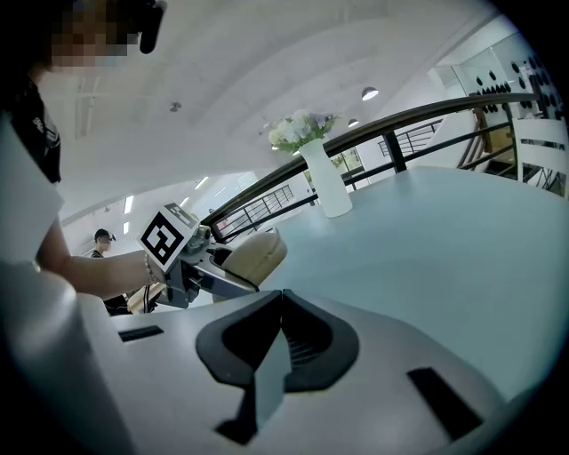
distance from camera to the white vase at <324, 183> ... 15 in
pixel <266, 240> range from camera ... 7 in
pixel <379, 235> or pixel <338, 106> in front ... pixel <379, 235>
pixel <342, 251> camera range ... 10 in
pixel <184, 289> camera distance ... 6 in
